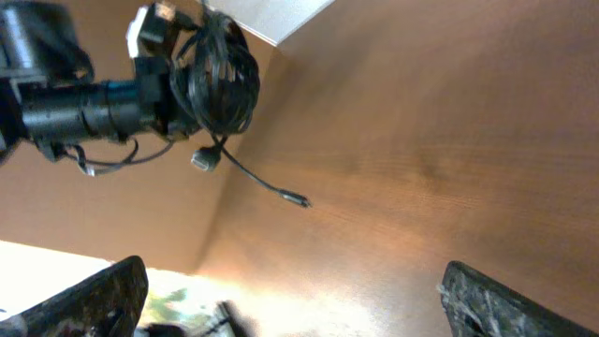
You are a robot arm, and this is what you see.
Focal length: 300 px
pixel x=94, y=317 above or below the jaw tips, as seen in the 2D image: Below
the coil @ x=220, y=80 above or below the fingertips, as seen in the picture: Above
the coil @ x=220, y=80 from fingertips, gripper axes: Left by 6.5cm; up by 3.2cm; forward by 18.7cm
